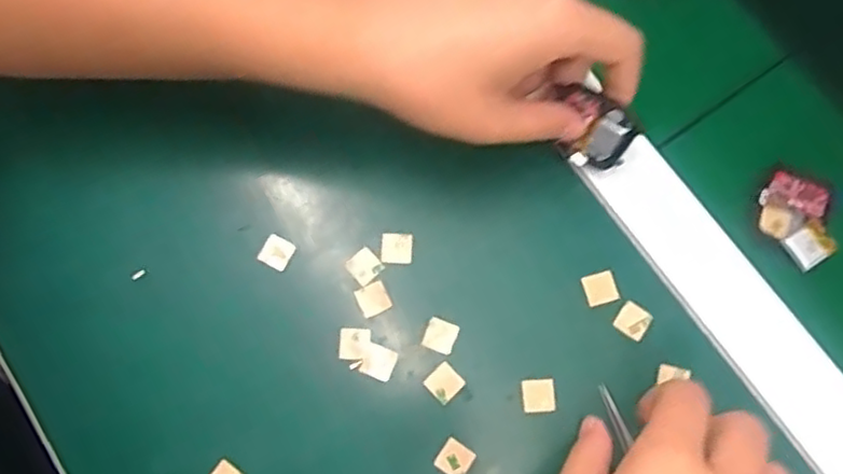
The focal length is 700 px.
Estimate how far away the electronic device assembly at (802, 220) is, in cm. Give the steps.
Endpoints: (803, 177), (803, 272)
Physical size ≈ 4.9 cm
Size in pixels = 272 - 177 = 95 px
Distance from the camera = focal length × physical size / size in pixels = 700 × 4.9 / 95 = 36.1 cm
